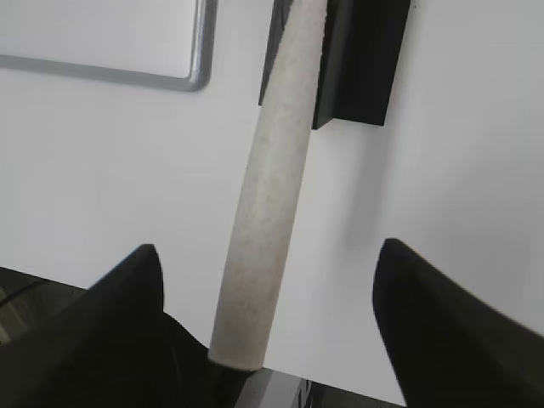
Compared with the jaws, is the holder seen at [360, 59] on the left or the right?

right

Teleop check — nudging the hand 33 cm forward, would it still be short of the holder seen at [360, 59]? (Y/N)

N

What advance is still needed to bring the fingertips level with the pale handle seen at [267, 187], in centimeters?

1.4 cm

